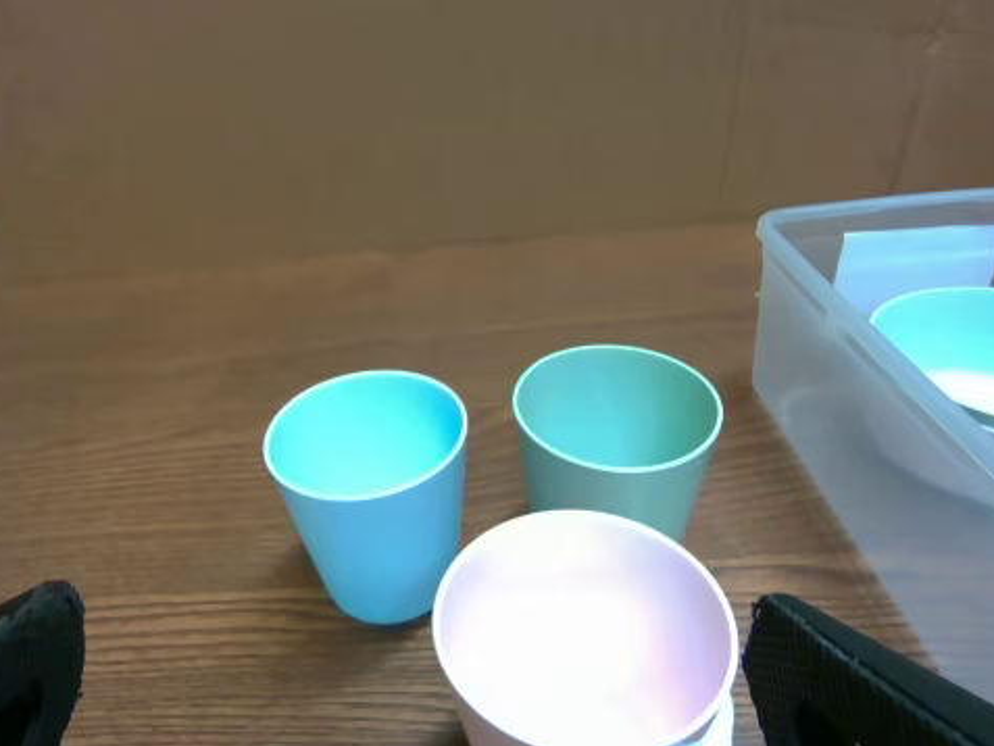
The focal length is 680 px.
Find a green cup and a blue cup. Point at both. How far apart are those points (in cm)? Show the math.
Green cup: pixel (619, 413), depth: about 29.4 cm
Blue cup: pixel (365, 436), depth: about 29.0 cm
Offset across the image: about 11.0 cm
Depth offset = 29.4 - 29.0 = 0.4 cm
Distance = sqrt(offset across the image^2 + depth offset^2) = sqrt(11.0^2 + 0.4^2) = 11.0 cm
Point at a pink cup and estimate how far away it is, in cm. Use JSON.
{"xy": [582, 615], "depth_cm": 21.9}
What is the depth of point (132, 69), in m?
0.520
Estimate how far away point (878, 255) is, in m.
0.344
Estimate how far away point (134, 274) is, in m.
0.615
